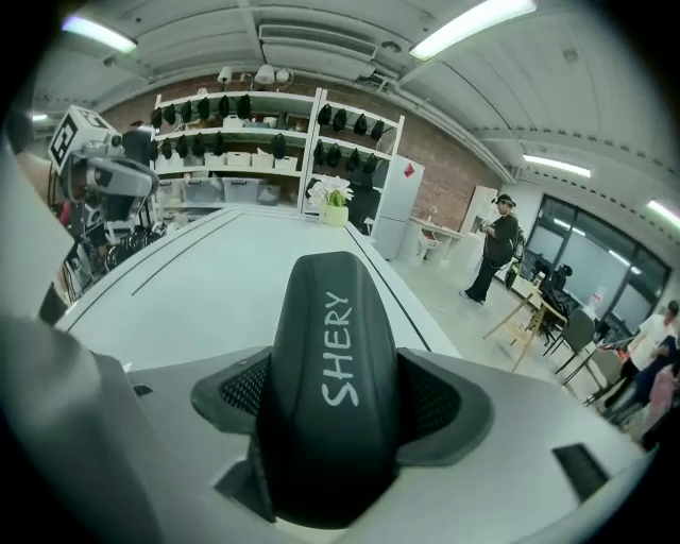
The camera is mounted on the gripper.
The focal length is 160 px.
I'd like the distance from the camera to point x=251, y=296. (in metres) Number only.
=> 0.21
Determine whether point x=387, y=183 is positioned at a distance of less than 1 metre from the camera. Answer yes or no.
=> No
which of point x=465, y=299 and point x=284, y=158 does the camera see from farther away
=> point x=465, y=299
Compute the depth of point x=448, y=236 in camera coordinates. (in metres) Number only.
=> 2.66
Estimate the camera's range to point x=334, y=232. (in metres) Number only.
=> 0.56
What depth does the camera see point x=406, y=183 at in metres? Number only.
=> 1.93
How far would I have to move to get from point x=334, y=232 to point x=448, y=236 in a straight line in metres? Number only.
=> 3.00
